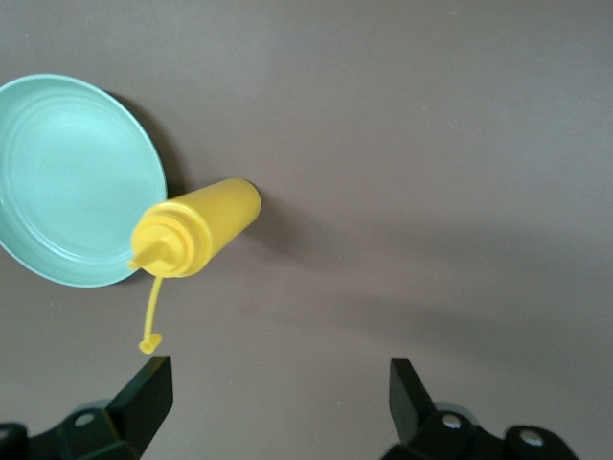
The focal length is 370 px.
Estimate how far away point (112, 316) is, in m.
0.405
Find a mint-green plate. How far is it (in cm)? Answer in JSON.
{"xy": [81, 172], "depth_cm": 35.7}
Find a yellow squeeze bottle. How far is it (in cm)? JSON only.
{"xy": [179, 234], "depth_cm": 20.6}
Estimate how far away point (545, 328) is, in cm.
34.8
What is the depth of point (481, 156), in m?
0.315
